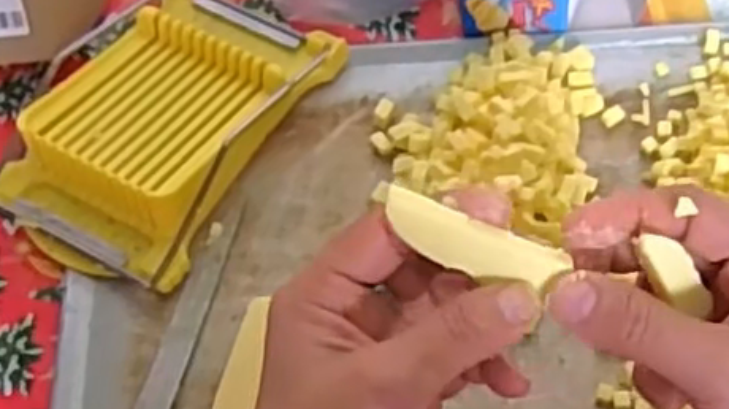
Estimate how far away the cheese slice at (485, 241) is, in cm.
32.1
